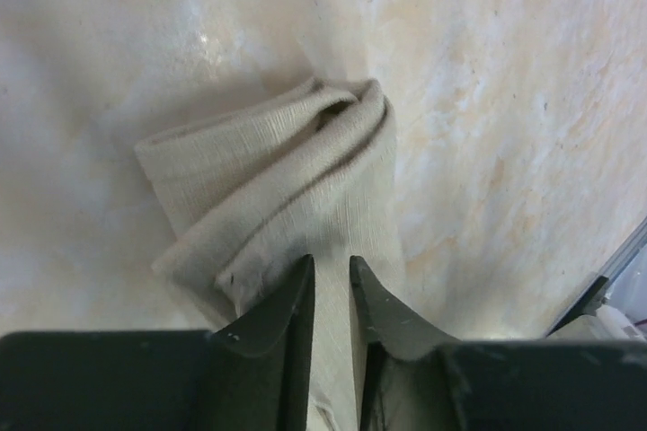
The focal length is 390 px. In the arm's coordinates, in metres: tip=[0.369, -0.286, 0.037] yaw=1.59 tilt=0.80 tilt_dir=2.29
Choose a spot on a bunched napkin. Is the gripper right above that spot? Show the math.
Bunched napkin: at (287, 180)
Where the gripper would land: (325, 261)
Gap right in the picture ≈ -0.016 m
Gap up in the picture ≈ 0.036 m
Picture right, in the arm's axes = (cos(yaw), sin(yaw)) = (cos(1.59), sin(1.59)) = (-0.019, 1.000)
Picture up, in the arm's axes = (-sin(yaw), cos(yaw)) = (-1.000, -0.019)
Move = gap right · picture right + gap up · picture up = -0.016 · (-0.019, 1.000) + 0.036 · (-1.000, -0.019) = (-0.036, -0.017) m
Target = tip + move = (0.369, -0.286) + (-0.036, -0.017) = (0.333, -0.303) m
Length of the move = √((-0.036)² + (-0.017)²) = 0.040 m
Lined up (within 0.02 m)? 0.040 ≥ 0.02, so no
